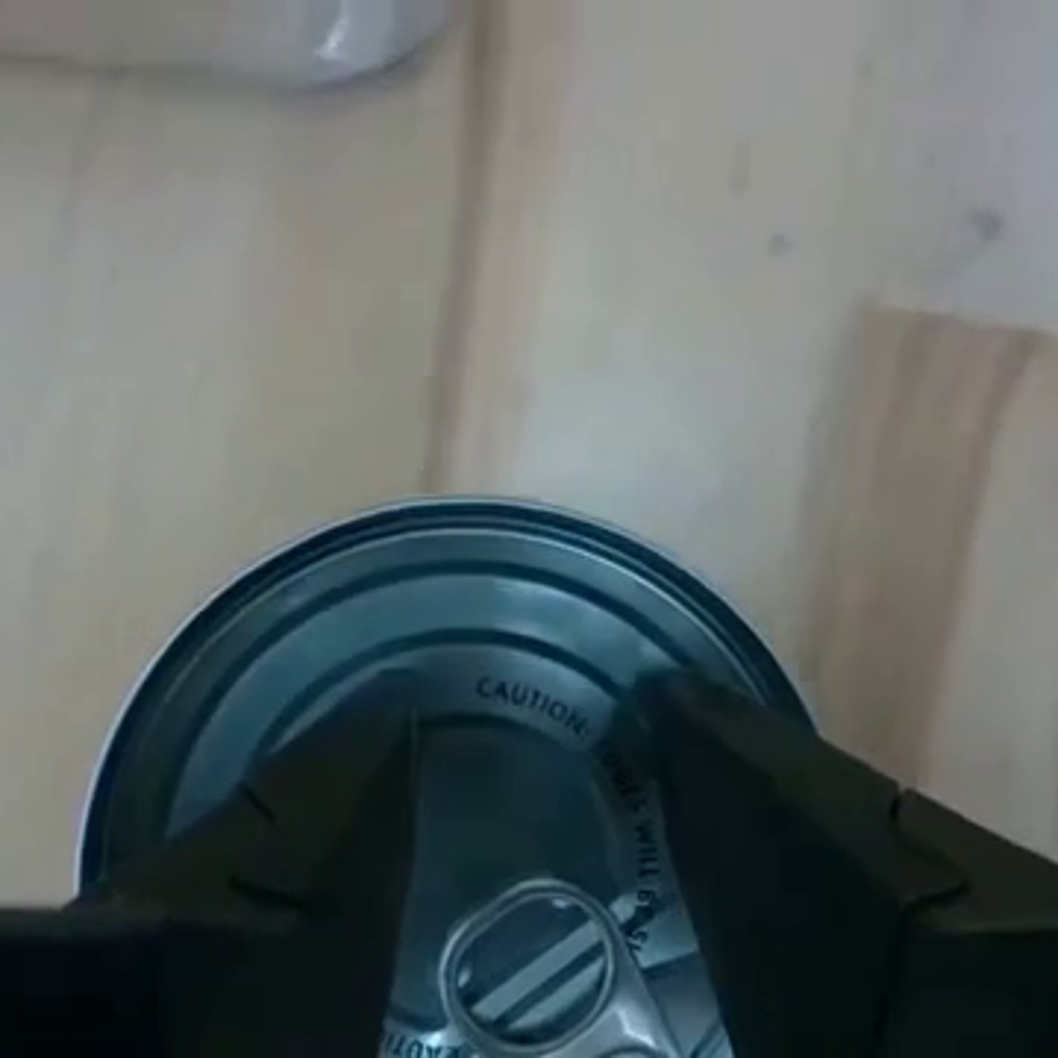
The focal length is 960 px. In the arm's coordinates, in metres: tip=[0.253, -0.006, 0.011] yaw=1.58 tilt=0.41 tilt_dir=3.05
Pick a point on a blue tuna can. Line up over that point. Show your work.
Blue tuna can: at (445, 733)
Where the gripper would land: (539, 698)
Error right in the image: about -0.011 m
Error up in the image: about -0.004 m
Image right, in the arm's axes = (cos(yaw), sin(yaw)) = (cos(1.58), sin(1.58)) = (-0.009, 1.000)
Image up, in the arm's axes = (-sin(yaw), cos(yaw)) = (-1.000, -0.009)
Move = error right * image right + error up * image up = -0.011 * (-0.009, 1.000) + (-0.004) * (-1.000, -0.009) = (0.004, -0.011) m
Target = tip + move = (0.253, -0.006) + (0.004, -0.011) = (0.257, -0.017) m
Distance to move = sqrt(0.004^2 + (-0.011)^2) = 0.012 m
Lined up before moving (within 0.02 m)? 0.012 < 0.02, so yes
